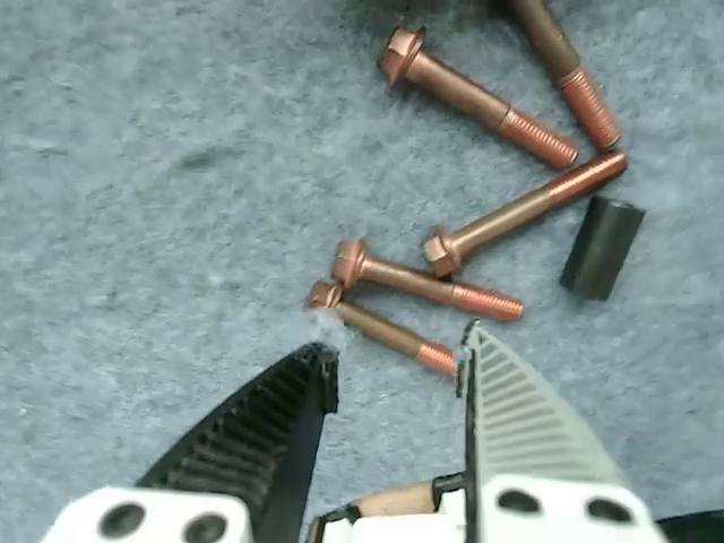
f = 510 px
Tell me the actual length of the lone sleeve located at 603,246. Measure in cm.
Lengthwise, the lone sleeve located at 603,246 comes in at around 3.5cm.
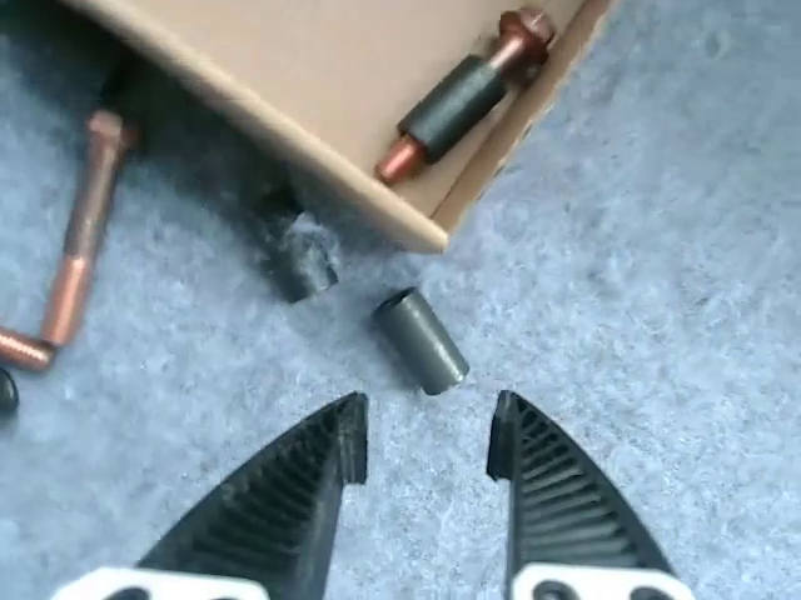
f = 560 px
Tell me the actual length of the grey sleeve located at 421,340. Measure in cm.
Lengthwise, the grey sleeve located at 421,340 comes in at around 3.6cm.
